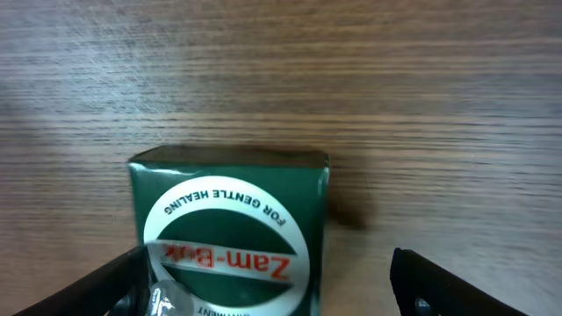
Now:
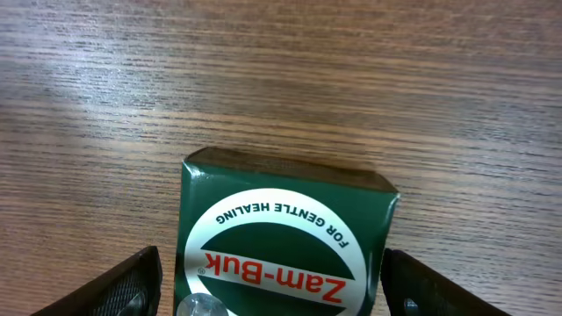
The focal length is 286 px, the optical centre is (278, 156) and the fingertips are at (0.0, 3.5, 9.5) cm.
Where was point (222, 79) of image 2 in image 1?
[161, 79]
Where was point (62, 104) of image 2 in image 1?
[22, 117]
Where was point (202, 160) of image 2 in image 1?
[147, 158]
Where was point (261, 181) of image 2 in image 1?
[197, 171]
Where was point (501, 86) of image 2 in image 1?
[429, 59]
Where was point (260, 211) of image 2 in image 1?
[201, 199]
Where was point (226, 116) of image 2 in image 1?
[170, 114]
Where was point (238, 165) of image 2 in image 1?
[178, 159]
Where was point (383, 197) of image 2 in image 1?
[312, 173]
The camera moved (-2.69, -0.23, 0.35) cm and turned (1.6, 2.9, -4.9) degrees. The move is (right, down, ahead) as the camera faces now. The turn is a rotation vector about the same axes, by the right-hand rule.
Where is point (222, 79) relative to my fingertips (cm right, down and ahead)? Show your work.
Match in image 1: (161, 79)
Lens distortion: small
With the camera's turn undone = (161, 79) rotated by (-1.6, -2.9, 4.9) degrees = (152, 75)
Shift in x = 152 - 222 = -70 px
Pixels from centre = 152 - 278 = -126 px
Depth = (focal length * move right - pixels from centre * move ahead) / shift = (286 * (-2.69) - (-126) * 0.35) / (-70) = (-769.34 - (-44.1)) / (-70) = -725.24 / (-70) = 10.4 cm
Right of the camera = (x - centre x) * depth / focal length = (222 - 278) * 10.4 / 286 = -2.0 cm
Down from the camera = (y - centre y) * depth / focal length = (79 - 156) * 10.4 / 286 = -2.8 cm
Offset = (right, down, depth) - fingertips = (-2.0, -2.8, 10.4) - (0.0, 3.5, 9.5) = (-2.0, -6.3, 0.9) cm
Between the fingers? no
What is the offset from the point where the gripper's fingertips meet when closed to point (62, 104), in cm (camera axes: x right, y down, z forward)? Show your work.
Match in image 1: (22, 117)
Lens distortion: small
With the camera's turn undone = (22, 117) rotated by (-1.6, -2.9, 4.9) degrees = (0, 100)
Shift in x = 0 - 62 = -62 px
Pixels from centre = 0 - 278 = -278 px
Depth = (focal length * move right - pixels from centre * move ahead) / shift = (286 * (-2.69) - (-278) * 0.35) / (-62) = (-769.34 - (-97.3)) / (-62) = -672.04 / (-62) = 10.8 cm
Right of the camera = (x - centre x) * depth / focal length = (62 - 278) * 10.8 / 286 = -8.2 cm
Down from the camera = (y - centre y) * depth / focal length = (104 - 156) * 10.8 / 286 = -2.0 cm
Offset = (right, down, depth) - fingertips = (-8.2, -2.0, 10.8) - (0.0, 3.5, 9.5) = (-8.2, -5.5, 1.3) cm
Between the fingers? no
